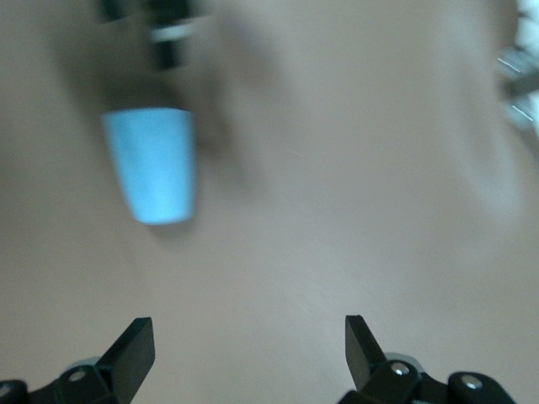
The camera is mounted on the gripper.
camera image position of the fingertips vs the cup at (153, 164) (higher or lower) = Lower.
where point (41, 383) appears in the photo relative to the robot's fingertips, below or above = Below.
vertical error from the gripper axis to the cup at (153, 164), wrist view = Up 3.1 inches.
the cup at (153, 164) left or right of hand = Left.
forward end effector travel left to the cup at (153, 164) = 6.3 inches.
